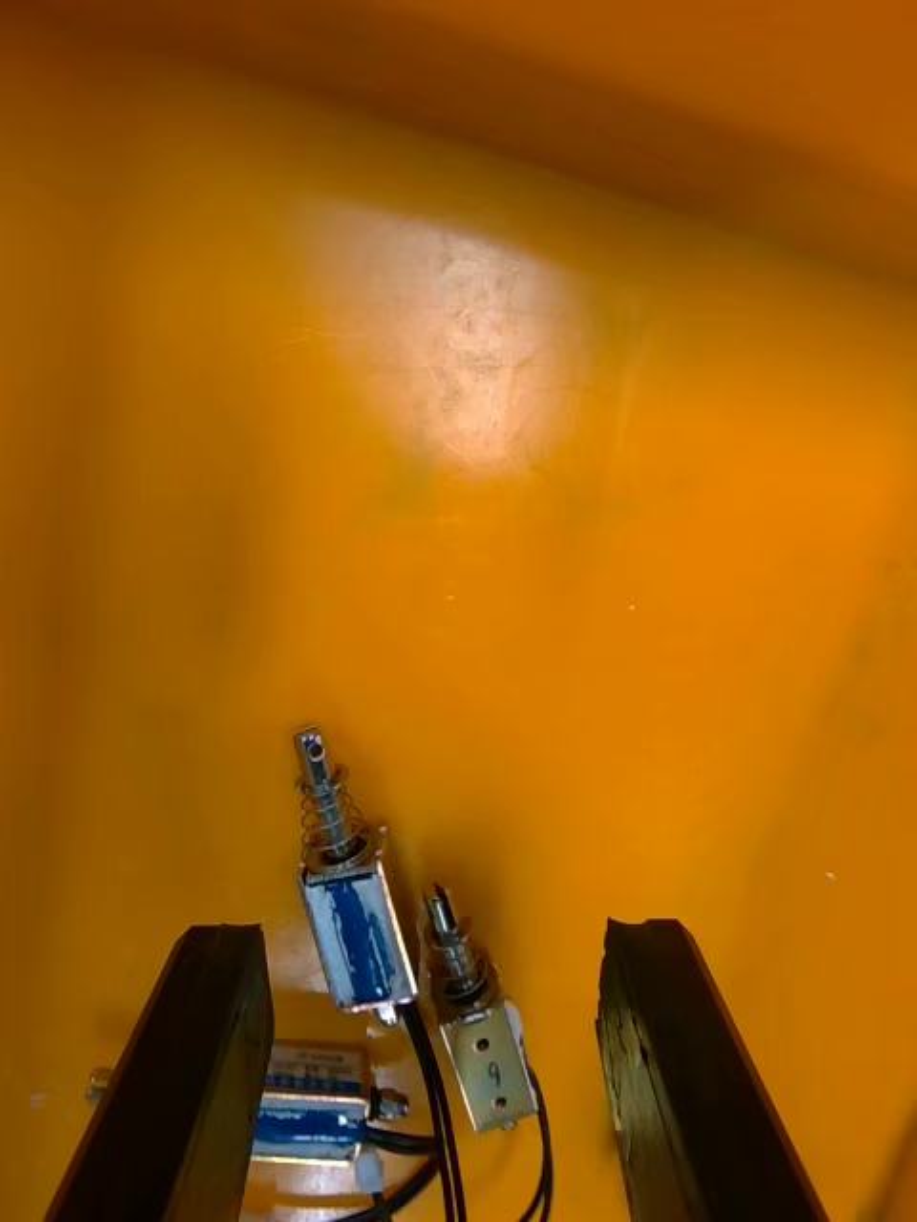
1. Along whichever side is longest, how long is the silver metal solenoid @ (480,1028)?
Probably 5.0 cm.
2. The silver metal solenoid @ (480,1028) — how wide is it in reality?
Looks like 1.4 cm.
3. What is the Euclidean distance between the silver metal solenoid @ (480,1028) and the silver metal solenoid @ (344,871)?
Best guess: 4.4 cm.
